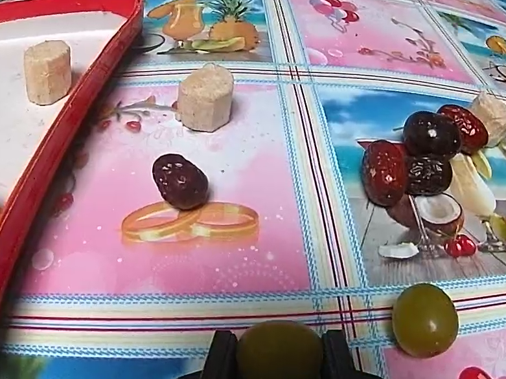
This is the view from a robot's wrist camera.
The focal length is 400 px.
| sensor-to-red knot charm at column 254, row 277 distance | Not visible. |
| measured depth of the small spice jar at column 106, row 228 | Not visible. |
| green grape position in the image | column 278, row 357 |
| single dark date in view | Yes. |
| depth at the red tray | 13.9 cm. |
